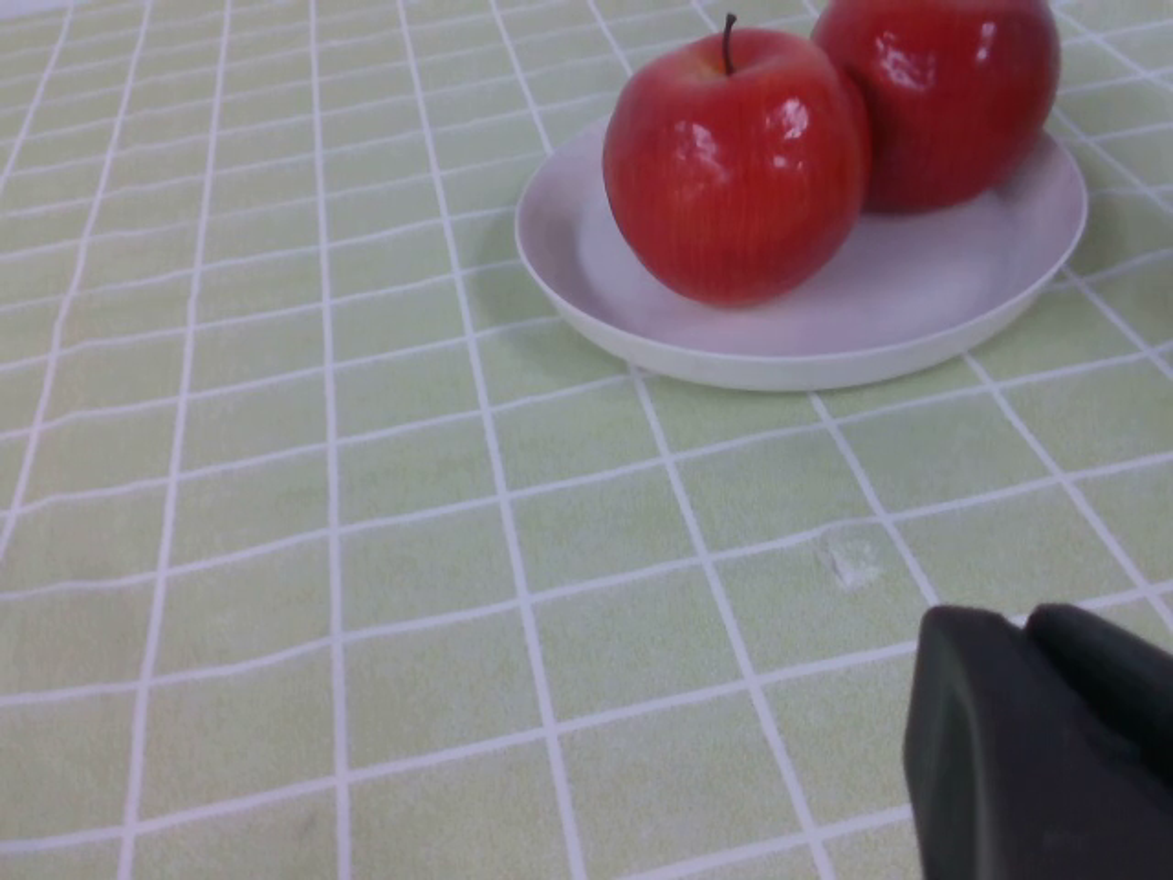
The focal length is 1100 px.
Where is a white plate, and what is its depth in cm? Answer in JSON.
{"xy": [919, 288], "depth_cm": 35.3}
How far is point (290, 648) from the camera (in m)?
0.283
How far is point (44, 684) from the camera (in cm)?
28.5
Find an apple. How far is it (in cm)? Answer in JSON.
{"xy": [735, 142], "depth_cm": 30.2}
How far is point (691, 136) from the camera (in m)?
0.305
